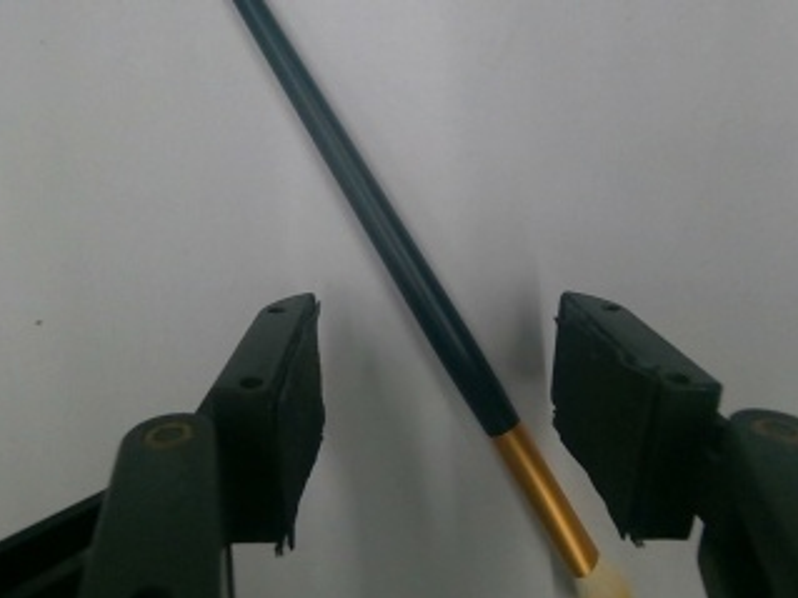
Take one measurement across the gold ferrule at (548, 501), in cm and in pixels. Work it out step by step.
Real size ≈ 3.3 cm
Opposite edges: (508, 434), (589, 570)
Apparent size = sqrt((589 - 508)^2 + (570 - 434)^2) = 158 px
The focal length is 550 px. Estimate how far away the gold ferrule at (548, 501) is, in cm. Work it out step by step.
Depth = focal length * real size / apparent size = 550 * 3.3 / 158 = 11.5 cm
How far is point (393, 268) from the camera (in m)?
0.110
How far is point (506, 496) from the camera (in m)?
0.119
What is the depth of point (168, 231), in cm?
11.6
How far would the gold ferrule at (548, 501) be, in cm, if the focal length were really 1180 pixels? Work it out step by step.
Depth = focal length * real size / apparent size = 1180 * 3.3 / 158 = 24.6 cm
